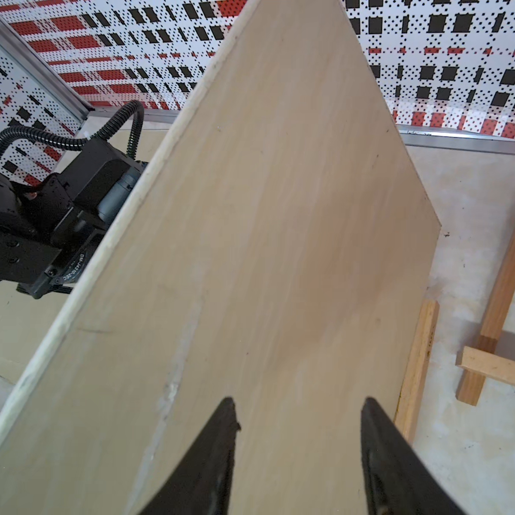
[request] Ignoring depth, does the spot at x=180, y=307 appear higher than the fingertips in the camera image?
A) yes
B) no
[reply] A)
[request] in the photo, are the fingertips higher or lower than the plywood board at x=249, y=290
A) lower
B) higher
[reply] A)
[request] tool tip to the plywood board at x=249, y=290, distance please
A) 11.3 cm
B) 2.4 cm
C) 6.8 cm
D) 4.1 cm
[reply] C)
